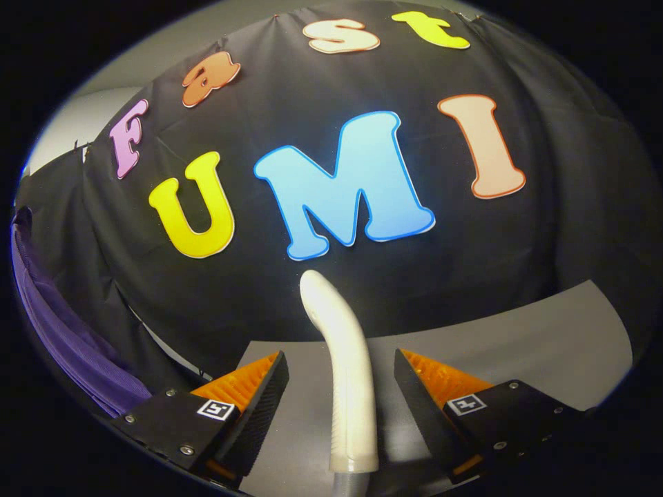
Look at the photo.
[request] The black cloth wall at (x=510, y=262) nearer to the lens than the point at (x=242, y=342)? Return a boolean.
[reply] true
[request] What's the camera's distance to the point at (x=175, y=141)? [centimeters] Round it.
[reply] 49 centimeters
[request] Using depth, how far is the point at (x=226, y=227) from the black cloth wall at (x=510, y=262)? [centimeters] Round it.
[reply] 76 centimeters
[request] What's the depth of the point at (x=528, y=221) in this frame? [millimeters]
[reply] 405 millimeters
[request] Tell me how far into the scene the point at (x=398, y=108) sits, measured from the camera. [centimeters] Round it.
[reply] 39 centimeters
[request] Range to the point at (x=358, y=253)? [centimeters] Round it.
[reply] 52 centimeters
